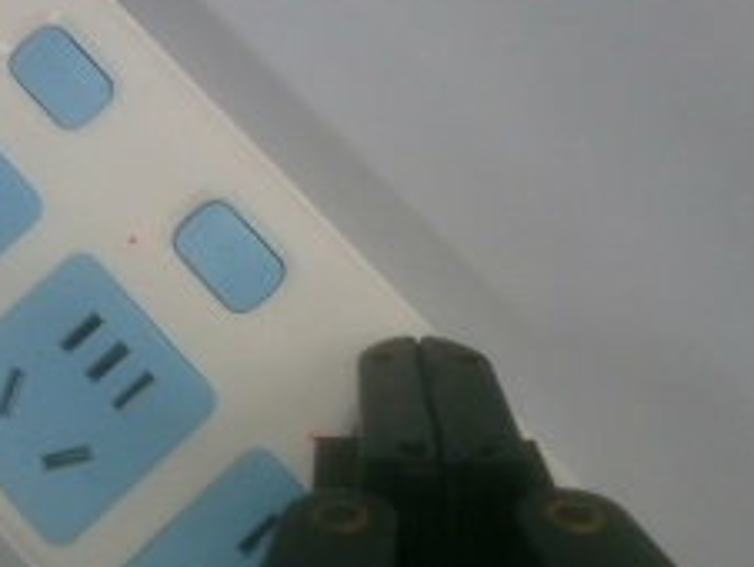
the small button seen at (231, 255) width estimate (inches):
0.4
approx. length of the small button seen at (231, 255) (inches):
0.7
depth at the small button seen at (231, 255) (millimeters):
115
